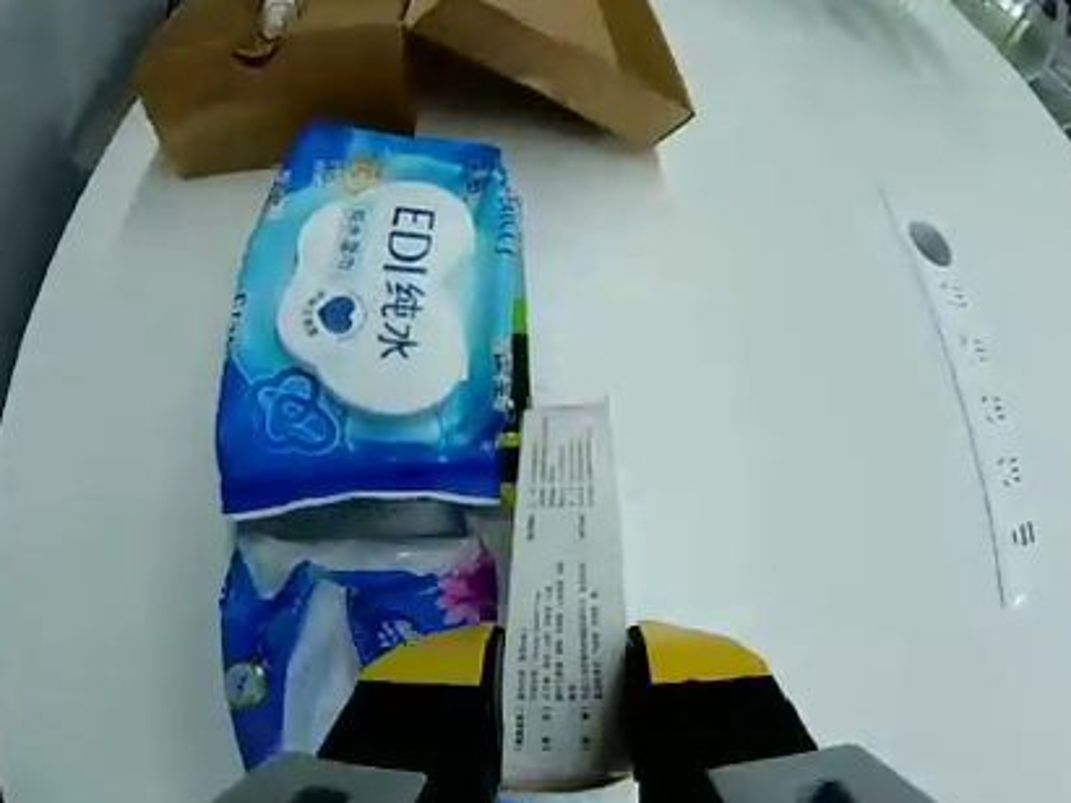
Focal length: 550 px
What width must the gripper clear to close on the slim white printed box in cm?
2.6
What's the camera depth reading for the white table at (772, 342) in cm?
26.6
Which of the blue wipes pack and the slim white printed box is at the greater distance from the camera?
blue wipes pack
